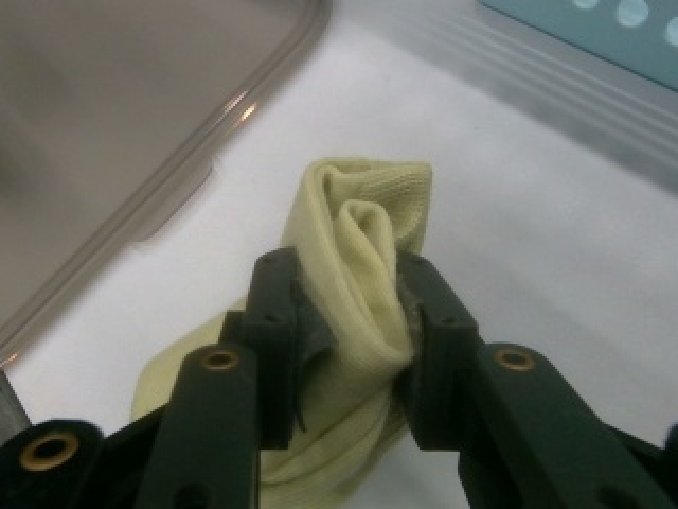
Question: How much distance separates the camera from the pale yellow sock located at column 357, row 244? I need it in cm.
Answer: around 9.3 cm

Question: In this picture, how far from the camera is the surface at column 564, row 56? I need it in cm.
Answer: around 17.4 cm

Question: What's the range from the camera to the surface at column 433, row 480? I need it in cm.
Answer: around 12.8 cm

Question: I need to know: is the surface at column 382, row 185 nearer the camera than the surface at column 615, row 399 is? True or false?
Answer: true

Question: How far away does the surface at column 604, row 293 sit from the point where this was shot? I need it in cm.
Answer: around 14.1 cm

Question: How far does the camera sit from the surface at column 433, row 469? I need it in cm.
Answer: around 12.9 cm

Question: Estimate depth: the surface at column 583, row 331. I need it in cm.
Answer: around 13.8 cm

